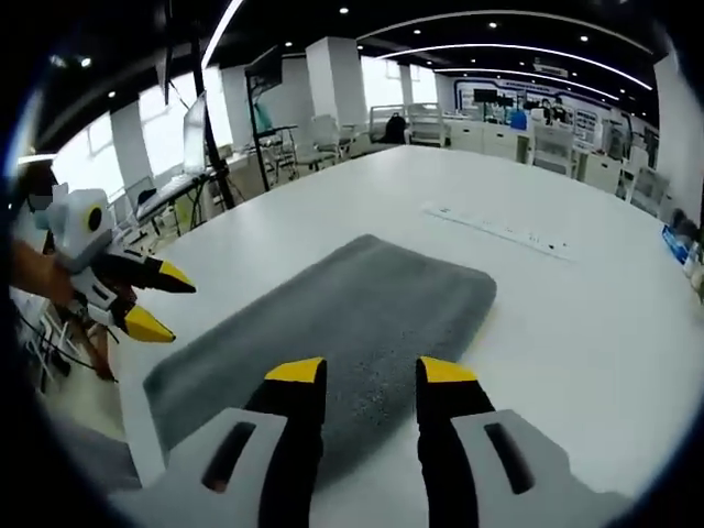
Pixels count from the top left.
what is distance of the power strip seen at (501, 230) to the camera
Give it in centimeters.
Around 33.1 cm.
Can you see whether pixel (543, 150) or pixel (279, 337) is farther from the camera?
Pixel (543, 150).
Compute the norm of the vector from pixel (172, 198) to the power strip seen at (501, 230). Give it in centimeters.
Around 78.8 cm.
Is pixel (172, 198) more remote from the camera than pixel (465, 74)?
No.
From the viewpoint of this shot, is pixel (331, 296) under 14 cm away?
No.
